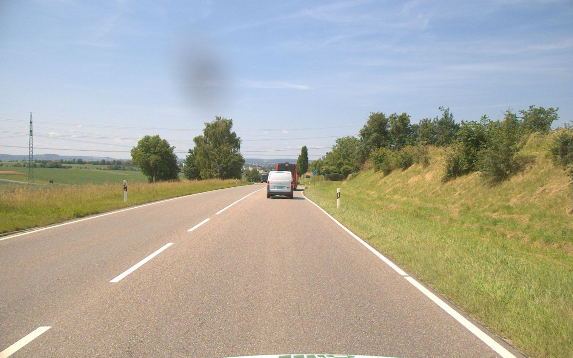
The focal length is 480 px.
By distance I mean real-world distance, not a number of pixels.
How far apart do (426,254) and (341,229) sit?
18.8 ft

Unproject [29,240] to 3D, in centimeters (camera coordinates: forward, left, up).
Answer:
(1068, 579, -136)

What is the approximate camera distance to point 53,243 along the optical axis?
10.2 meters

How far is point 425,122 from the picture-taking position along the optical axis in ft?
256

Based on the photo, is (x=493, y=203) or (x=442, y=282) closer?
(x=442, y=282)

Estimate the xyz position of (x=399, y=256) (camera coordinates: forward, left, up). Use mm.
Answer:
(8938, -2016, -1414)

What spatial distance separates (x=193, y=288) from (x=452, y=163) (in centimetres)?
2029

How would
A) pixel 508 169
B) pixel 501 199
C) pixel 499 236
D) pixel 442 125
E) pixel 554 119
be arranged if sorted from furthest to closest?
1. pixel 442 125
2. pixel 554 119
3. pixel 508 169
4. pixel 501 199
5. pixel 499 236

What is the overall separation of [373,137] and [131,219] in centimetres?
6697

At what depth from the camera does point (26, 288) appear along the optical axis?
641 centimetres

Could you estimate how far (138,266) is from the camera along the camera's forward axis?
796cm

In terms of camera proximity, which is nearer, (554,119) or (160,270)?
(160,270)

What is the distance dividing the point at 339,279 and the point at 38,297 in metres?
4.04

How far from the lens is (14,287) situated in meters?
6.51

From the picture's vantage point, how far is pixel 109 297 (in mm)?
5955

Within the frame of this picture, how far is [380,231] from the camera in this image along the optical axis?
12.0m

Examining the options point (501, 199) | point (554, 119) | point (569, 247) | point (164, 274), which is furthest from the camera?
point (554, 119)

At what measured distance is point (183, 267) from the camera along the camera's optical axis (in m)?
7.96

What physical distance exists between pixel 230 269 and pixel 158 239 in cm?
407

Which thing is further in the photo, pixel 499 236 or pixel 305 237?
pixel 499 236

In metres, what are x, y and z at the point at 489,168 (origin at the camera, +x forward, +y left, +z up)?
(19.40, -8.00, 0.31)

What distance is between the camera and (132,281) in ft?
22.4

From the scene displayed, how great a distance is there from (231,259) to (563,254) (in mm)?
6726
